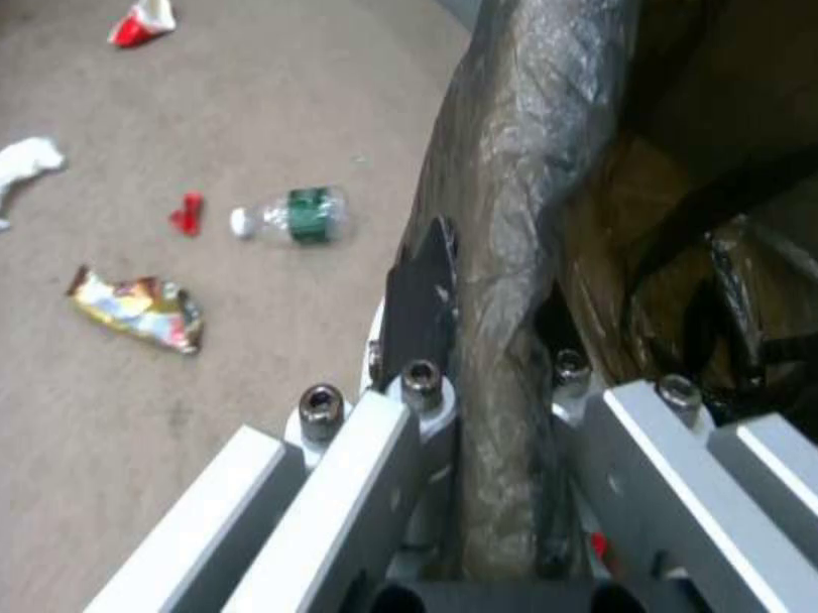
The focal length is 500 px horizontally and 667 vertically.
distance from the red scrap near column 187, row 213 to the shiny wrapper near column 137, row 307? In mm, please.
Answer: Around 148 mm.
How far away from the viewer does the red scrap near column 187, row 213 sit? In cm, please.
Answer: Around 76.0 cm.
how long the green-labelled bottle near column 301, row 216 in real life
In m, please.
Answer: Around 0.177 m.
